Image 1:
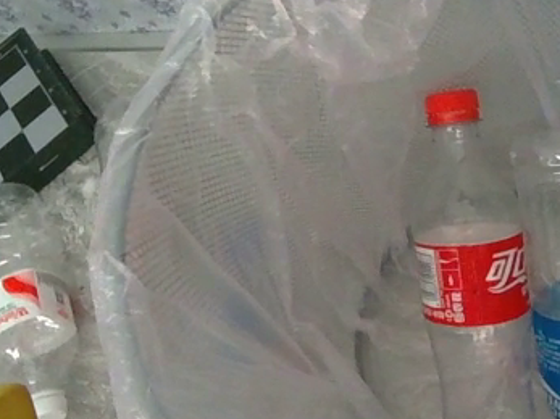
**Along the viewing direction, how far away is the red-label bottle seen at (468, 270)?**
13.4 in

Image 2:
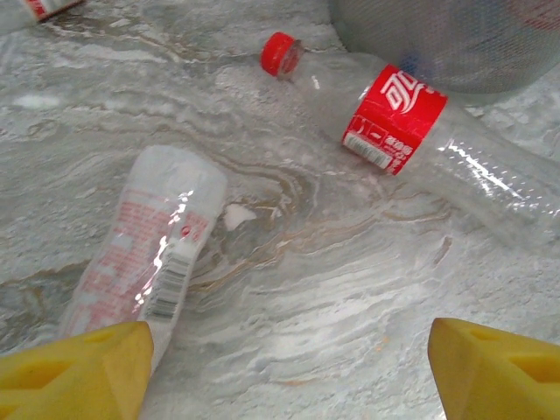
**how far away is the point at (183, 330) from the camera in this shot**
8.3 in

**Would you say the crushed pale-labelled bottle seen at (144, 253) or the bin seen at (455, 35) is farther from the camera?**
the bin

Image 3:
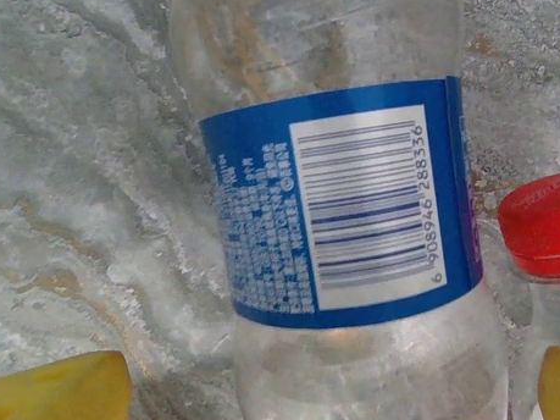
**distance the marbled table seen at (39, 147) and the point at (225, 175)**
2.3 in

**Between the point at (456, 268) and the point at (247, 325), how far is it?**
1.7 in

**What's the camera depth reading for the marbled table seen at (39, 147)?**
4.9 in

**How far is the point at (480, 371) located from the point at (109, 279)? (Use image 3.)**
3.7 in

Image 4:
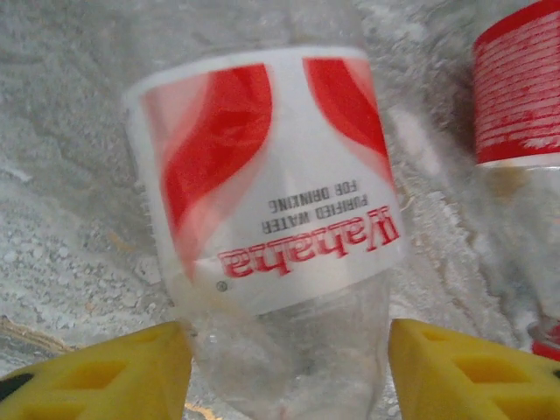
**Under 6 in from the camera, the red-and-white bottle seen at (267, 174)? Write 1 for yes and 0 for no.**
1

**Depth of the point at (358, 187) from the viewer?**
2.8 in

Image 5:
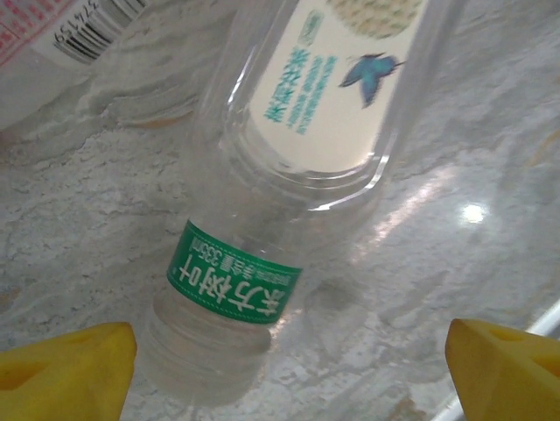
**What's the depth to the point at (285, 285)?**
3.9 in

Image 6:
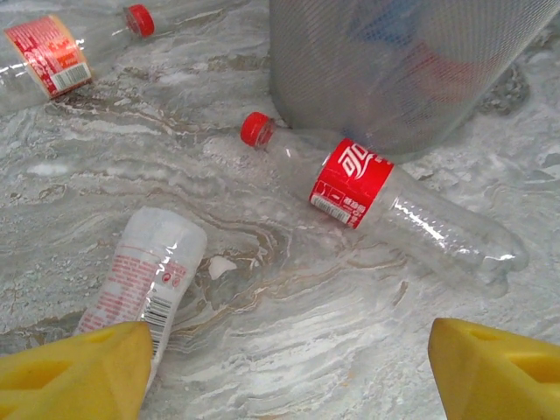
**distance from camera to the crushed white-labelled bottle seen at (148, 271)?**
8.4 in

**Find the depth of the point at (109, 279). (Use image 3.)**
5.2 in

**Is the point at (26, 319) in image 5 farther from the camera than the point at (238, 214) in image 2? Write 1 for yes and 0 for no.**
0

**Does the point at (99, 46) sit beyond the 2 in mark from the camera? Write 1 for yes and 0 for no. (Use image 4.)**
1

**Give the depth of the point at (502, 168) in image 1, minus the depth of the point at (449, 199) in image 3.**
10.3 in

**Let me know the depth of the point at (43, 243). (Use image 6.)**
10.7 in

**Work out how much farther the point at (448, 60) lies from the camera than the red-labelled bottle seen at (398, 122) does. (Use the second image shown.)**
1.4 in

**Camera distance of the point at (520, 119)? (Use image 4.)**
4.2 in

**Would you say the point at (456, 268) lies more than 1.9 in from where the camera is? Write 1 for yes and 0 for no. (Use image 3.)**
1

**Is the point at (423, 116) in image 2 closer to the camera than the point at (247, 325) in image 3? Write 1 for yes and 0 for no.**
0

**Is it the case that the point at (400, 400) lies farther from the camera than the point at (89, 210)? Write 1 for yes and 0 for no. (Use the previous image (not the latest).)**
1

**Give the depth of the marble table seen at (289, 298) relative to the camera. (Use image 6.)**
10.6 in

